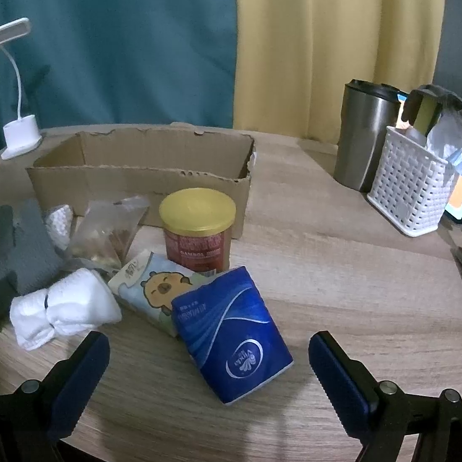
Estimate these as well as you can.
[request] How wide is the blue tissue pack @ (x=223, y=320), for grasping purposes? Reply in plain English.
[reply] The blue tissue pack @ (x=223, y=320) is roughly 55 millimeters across.
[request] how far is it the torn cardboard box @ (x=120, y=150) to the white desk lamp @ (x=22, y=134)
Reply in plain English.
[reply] Measured in 3D, the distance from the torn cardboard box @ (x=120, y=150) to the white desk lamp @ (x=22, y=134) is 361 millimeters.
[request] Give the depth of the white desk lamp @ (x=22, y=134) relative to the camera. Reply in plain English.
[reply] Looking through the camera, the white desk lamp @ (x=22, y=134) is about 440 millimeters away.
